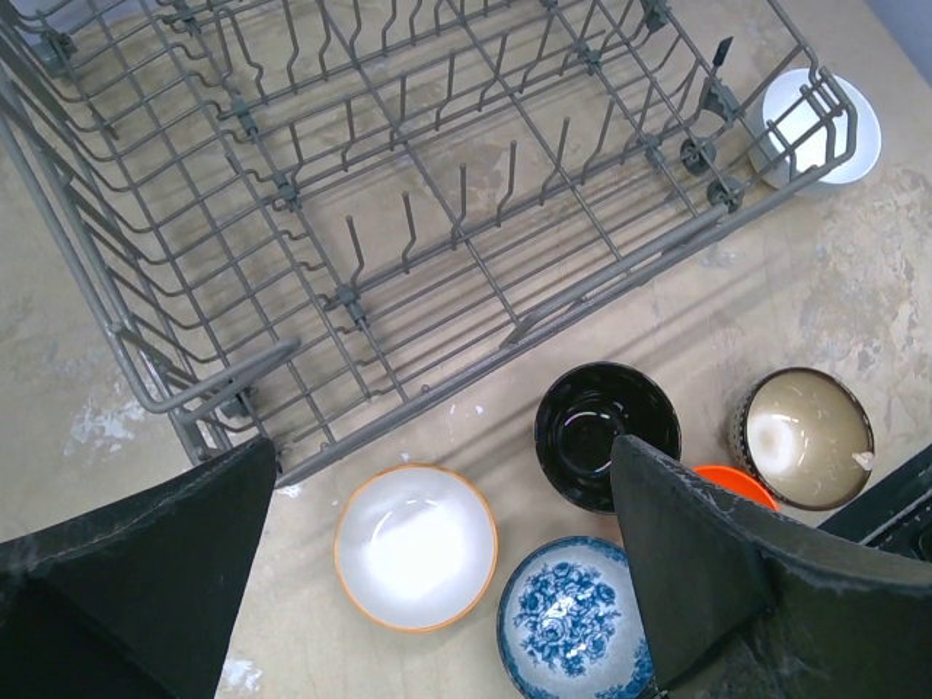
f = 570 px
| the white bowl at (x=415, y=546) grip opening | 114 millimetres |
